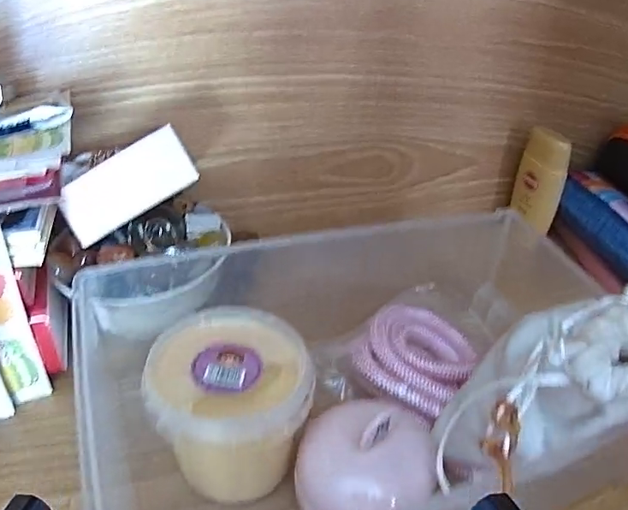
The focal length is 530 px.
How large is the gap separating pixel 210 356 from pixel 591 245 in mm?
326

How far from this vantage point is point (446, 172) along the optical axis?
41.7 cm

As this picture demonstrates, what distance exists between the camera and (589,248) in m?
0.392

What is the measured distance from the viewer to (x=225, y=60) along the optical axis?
313 millimetres

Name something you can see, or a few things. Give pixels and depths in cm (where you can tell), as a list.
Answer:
- coiled pink rope (411,352)
- yellow tub (228,400): 18.6 cm

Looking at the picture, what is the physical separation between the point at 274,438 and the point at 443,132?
29.4 centimetres

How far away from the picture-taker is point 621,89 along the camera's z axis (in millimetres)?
427

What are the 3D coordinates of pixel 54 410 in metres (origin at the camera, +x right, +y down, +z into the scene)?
(-0.140, 0.080, 0.249)

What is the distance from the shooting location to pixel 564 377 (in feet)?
0.577

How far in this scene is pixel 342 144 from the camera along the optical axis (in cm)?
37.3

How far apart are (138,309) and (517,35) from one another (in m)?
0.343

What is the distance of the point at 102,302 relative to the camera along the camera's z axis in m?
0.245

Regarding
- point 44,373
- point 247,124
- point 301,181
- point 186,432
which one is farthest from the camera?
point 301,181

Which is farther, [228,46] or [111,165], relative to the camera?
[228,46]

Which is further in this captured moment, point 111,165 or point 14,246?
point 111,165

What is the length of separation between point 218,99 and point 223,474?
231mm

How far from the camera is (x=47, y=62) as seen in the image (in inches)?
10.65

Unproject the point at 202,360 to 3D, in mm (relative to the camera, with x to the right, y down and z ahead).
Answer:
(-44, 41, 202)
